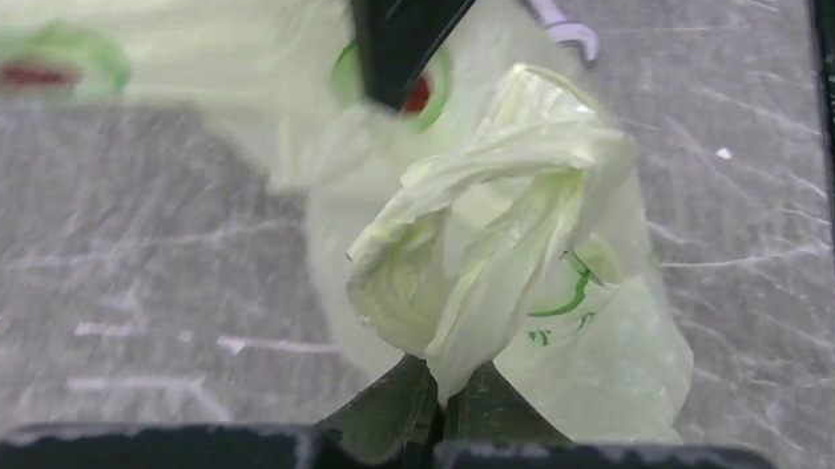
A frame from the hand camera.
The along-axis distance from the fingertips to the wrench located at (569, 32) works out to 36.7cm.
Compared with the fingertips, the bag located at (491, 274) sits off to the side by 0.8cm to the right.
From the hand's current position, the wrench located at (569, 32) is to the right.
